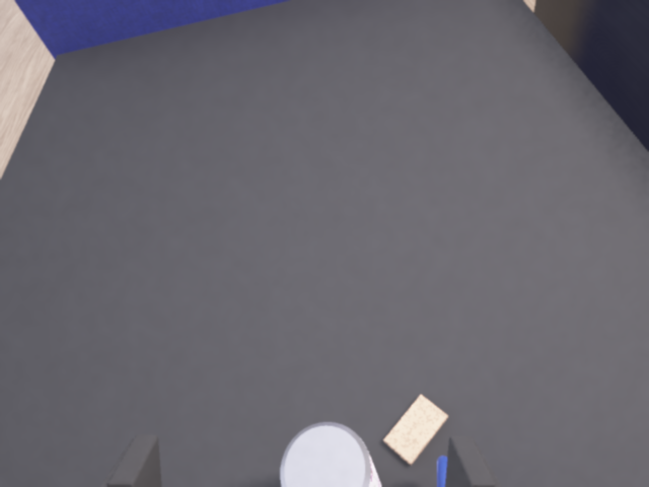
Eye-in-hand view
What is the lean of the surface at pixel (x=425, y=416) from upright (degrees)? 90°
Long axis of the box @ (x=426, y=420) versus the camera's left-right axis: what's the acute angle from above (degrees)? 46°
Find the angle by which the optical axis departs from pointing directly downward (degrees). 39°
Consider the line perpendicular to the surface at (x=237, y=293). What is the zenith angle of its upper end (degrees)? 0°
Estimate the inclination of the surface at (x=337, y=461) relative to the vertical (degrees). 90°
